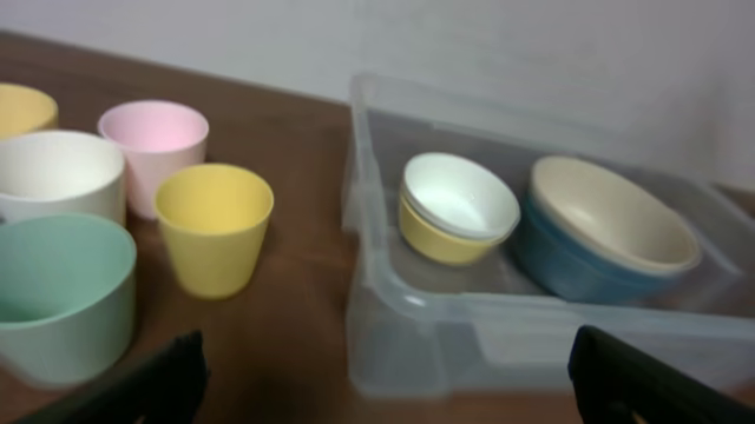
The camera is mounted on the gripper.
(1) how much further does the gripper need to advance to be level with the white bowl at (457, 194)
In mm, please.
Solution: roughly 326 millimetres
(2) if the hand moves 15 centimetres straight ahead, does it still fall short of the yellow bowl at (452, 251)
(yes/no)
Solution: yes
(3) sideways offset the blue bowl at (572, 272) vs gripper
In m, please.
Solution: right: 0.177 metres
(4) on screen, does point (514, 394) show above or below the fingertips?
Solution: below
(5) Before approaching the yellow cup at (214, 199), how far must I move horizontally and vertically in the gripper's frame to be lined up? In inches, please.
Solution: left: 5.2 inches; down: 2.0 inches
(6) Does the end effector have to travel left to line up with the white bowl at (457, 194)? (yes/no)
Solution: no
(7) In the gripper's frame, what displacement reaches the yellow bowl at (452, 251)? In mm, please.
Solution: right: 69 millimetres; down: 122 millimetres; forward: 242 millimetres
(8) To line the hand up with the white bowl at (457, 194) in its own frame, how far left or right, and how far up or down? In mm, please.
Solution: right: 86 millimetres; down: 99 millimetres
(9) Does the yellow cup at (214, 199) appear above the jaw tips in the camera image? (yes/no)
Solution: yes
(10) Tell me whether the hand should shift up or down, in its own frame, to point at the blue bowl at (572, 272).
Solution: down
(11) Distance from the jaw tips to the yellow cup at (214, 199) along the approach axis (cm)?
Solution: roughly 20.6 centimetres
